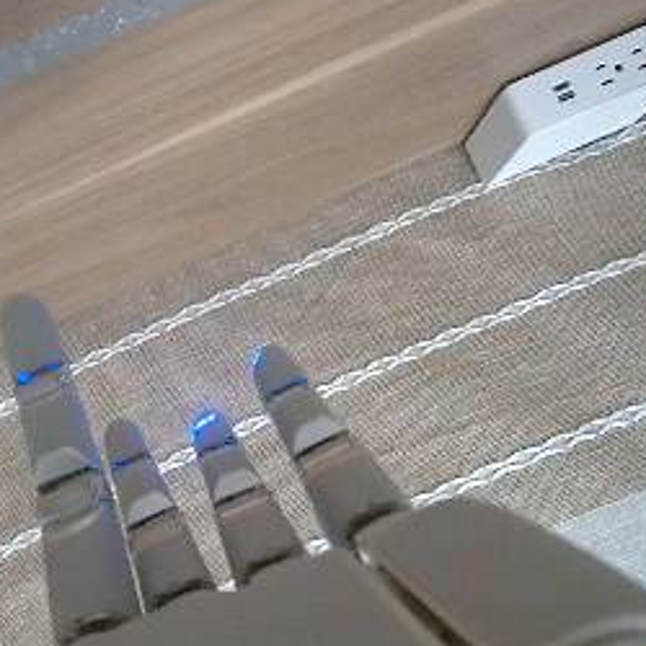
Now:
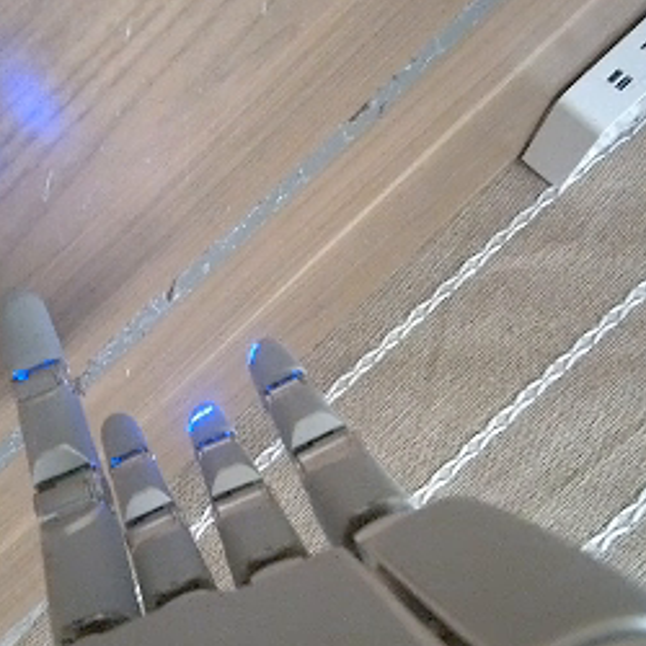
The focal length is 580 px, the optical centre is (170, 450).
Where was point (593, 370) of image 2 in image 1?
[446, 362]
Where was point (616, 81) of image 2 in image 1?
[560, 91]
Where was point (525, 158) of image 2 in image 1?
[466, 145]
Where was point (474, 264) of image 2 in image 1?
[382, 230]
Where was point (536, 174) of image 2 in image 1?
[471, 164]
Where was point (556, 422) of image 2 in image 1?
[395, 400]
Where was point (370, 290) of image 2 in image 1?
[279, 218]
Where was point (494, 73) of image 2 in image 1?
[407, 8]
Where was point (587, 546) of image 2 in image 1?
hidden
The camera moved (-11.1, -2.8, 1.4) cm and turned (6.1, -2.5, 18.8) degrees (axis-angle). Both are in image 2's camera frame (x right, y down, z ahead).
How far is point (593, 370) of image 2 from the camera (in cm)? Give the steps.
Match in image 1: (446, 362)
Lens distortion: small, but non-square pixels can throw off triangulation
Estimated depth ≈ 44.5 cm
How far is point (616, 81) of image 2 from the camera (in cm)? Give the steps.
Match in image 1: (560, 91)
Lens distortion: small, but non-square pixels can throw off triangulation
Estimated depth ≈ 43.0 cm
